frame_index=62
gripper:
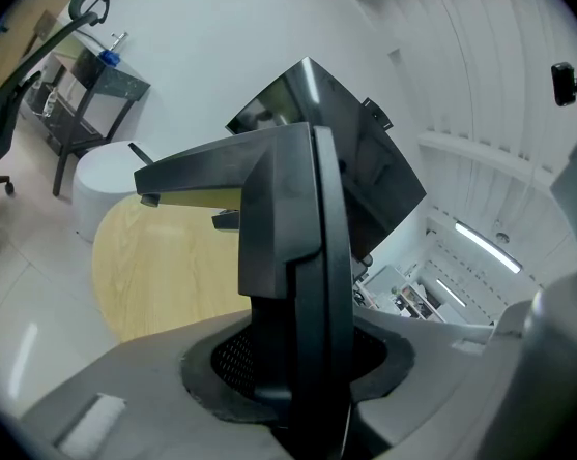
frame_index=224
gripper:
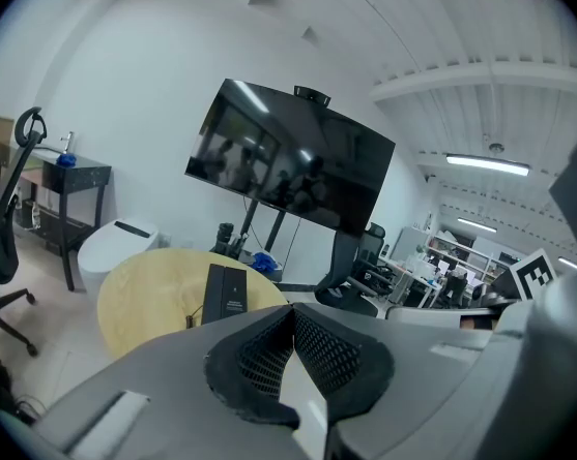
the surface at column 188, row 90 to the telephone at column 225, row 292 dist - 1.32 m
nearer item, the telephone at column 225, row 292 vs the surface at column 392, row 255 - the telephone at column 225, row 292
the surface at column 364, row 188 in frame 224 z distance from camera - 0.85 m
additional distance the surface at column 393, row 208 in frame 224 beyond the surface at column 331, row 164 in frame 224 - 1.39 m
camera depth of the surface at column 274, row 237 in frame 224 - 1.05 m
